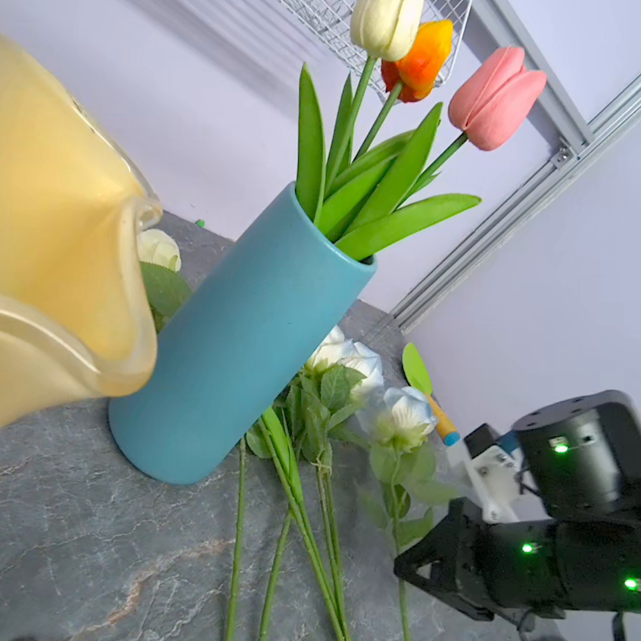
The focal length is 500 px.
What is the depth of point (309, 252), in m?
0.271
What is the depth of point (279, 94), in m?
0.600
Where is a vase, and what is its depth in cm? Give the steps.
Location: (239, 338)
Edge pixels: (185, 302), (286, 385)
Size in the image = sqrt((286 - 185)^2 + (385 - 302)^2) = 131 px
Physical size: about 8.3 cm
Distance from the camera = focal length * physical size / size in the image = 500 * 8.3 / 131 = 31.7 cm
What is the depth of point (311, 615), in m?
0.404
